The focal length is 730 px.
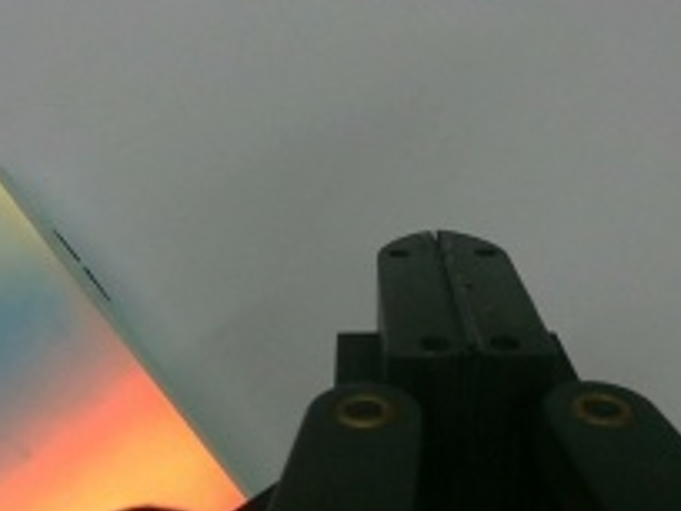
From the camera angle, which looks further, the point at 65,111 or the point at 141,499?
the point at 65,111

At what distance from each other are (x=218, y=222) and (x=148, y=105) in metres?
0.042

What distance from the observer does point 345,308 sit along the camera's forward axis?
157mm

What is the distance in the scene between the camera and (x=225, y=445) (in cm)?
14.5

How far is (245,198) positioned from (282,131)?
0.021 metres

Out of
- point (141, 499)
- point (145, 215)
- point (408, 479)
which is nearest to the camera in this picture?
point (408, 479)

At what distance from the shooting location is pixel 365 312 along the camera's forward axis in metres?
0.156

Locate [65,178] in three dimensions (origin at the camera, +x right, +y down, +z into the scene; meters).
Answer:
(-0.067, -0.019, 0.179)

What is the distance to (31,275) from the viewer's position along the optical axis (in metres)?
0.167

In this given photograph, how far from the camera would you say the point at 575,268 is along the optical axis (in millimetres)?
157

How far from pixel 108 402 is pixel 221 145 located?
0.067m

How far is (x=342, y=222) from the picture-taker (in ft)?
0.548

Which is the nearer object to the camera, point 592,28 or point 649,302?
point 649,302

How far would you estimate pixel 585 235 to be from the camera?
16.0 cm

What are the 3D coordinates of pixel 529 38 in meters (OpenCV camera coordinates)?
(0.050, -0.058, 0.189)

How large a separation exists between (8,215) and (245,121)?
0.198 ft

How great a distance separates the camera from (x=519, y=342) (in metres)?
0.081

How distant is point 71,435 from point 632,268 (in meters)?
0.123

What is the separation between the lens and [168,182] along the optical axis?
0.177m

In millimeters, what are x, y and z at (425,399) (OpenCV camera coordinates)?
(9, 16, 79)

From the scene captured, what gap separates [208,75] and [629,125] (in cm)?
10.8

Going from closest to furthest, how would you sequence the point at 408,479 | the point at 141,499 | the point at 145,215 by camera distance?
the point at 408,479 < the point at 141,499 < the point at 145,215

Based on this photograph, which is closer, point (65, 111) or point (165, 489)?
point (165, 489)
